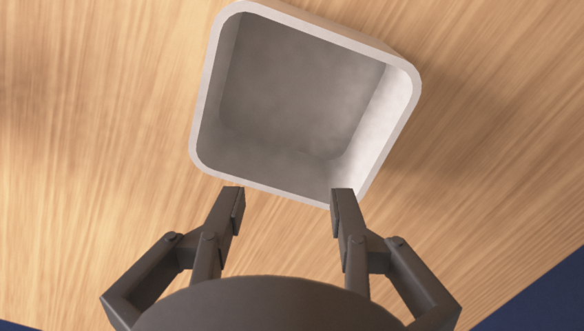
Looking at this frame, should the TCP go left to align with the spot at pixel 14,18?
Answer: Yep
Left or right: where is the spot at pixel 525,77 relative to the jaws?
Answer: Right
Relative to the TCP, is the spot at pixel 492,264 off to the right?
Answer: Yep
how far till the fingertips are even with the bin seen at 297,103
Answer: About 6.4 in
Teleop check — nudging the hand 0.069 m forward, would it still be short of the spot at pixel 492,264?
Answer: Yep
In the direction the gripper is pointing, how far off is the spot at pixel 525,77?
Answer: About 6.5 in
